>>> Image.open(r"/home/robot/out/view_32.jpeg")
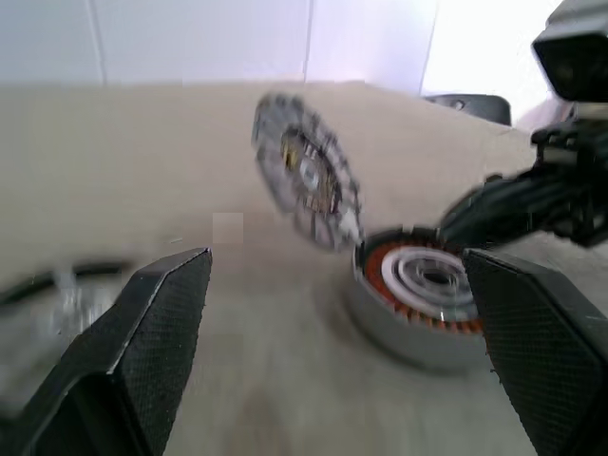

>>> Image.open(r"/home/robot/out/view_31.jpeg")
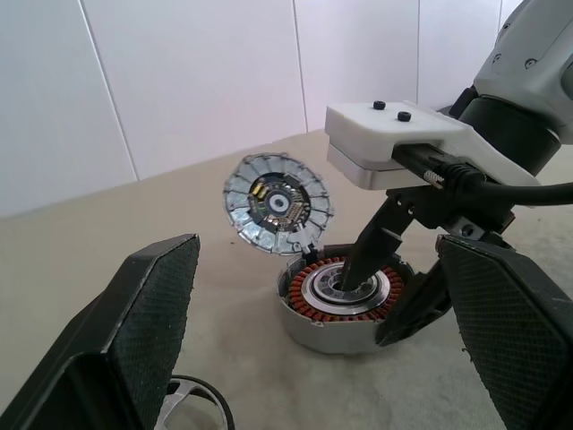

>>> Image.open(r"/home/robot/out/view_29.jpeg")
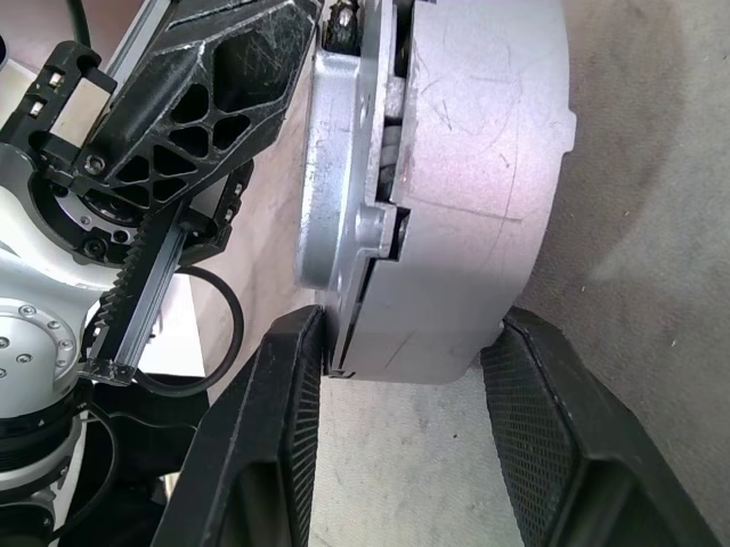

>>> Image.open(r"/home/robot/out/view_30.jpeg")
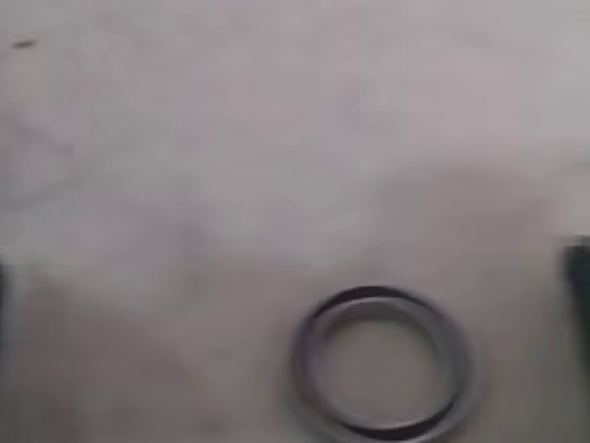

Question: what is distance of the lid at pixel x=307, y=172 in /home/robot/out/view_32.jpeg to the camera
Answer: 7.0 inches.

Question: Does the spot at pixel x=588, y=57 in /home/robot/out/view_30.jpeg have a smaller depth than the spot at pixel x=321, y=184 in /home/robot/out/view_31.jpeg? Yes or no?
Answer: Yes.

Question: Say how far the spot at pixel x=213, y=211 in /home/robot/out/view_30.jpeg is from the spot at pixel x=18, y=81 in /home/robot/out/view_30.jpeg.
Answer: 1.5 inches.

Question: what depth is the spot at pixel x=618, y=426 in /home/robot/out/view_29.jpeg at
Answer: 2.4 inches.

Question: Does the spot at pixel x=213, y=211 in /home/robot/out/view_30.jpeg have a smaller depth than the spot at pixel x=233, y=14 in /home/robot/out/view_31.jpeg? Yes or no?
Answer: Yes.

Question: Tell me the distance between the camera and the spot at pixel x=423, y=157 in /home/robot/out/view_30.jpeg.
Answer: 4.7 inches.

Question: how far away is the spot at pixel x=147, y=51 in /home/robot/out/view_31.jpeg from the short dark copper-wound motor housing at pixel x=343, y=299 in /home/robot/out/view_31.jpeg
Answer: 20.2 inches.

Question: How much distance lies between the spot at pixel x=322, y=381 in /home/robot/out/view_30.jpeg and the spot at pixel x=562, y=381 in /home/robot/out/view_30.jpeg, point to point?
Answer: 1.0 inches.

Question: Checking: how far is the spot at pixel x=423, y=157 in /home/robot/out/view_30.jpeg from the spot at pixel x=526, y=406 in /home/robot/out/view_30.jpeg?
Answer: 1.4 inches.

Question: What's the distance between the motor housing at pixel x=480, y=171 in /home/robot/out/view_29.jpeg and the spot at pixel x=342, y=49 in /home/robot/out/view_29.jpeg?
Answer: 1.3 inches.

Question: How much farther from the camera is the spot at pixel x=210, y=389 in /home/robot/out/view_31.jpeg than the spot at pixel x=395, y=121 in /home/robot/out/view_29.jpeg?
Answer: 4.5 inches.

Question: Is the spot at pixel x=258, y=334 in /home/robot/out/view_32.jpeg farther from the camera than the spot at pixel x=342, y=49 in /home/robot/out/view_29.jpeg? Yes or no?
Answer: Yes.

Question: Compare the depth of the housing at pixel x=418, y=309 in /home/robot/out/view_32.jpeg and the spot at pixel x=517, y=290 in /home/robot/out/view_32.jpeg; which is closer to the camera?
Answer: The spot at pixel x=517, y=290 in /home/robot/out/view_32.jpeg.

